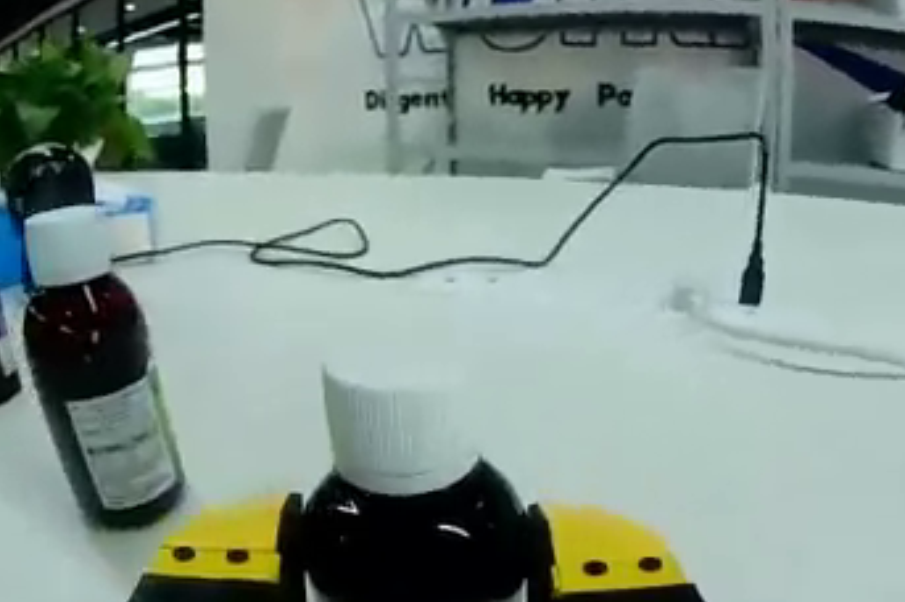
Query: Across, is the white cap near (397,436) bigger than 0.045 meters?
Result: no
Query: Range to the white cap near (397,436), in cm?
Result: approximately 8.3 centimeters
